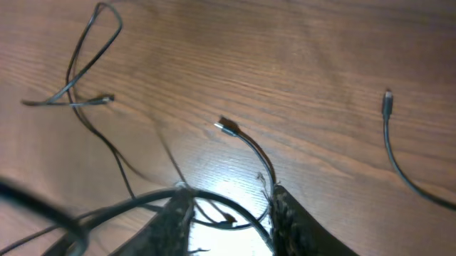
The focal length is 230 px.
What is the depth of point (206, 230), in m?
0.348
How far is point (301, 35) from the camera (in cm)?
30.2
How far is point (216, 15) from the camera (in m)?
0.335
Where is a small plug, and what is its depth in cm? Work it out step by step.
Position in the image: (387, 104)
Edges: (386, 119), (388, 90)
Apparent size = sqrt((388 - 386)^2 + (119 - 90)^2) = 29 px
Real size: about 3.5 cm
Depth = focal length * real size / apparent size = 230 * 3.5 / 29 = 27.8 cm
